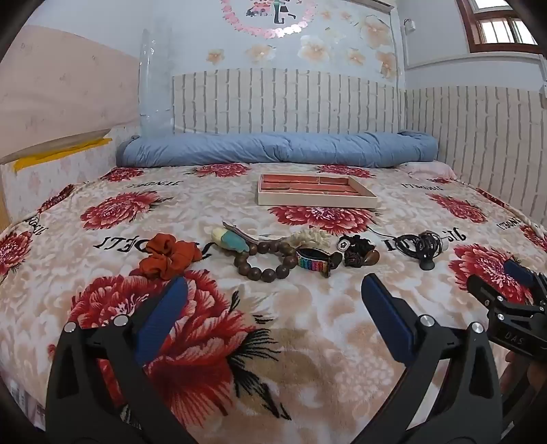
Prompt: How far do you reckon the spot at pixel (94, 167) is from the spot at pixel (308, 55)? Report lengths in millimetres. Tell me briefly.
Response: Straight-line distance, the spot at pixel (94, 167) to the spot at pixel (308, 55): 1547 millimetres.

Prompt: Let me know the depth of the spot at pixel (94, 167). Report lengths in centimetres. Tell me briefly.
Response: The spot at pixel (94, 167) sits 78 centimetres from the camera.

